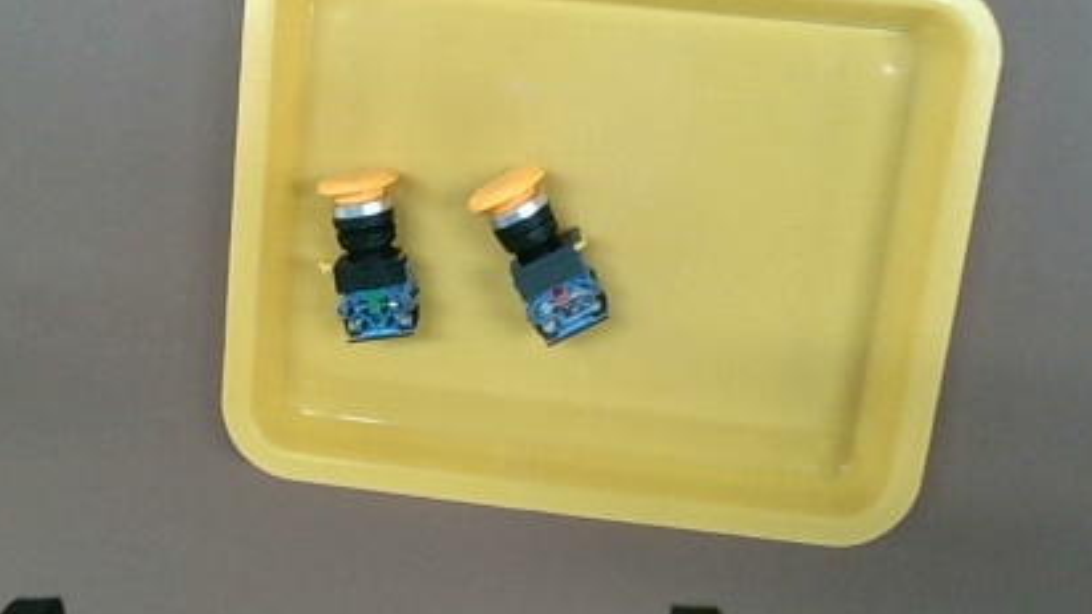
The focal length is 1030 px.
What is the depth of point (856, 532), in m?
0.483
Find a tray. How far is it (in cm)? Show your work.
Pixel: (763, 147)
Opposite edges: (235, 195), (962, 268)
Size in the image = sqrt((962 - 235)^2 + (268 - 195)^2) = 731 px
Physical size ≈ 33.2 cm
Depth = focal length * physical size / size in the image = 1030 * 33.2 / 731 = 46.8 cm
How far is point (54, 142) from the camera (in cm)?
51.4
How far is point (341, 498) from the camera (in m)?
0.535
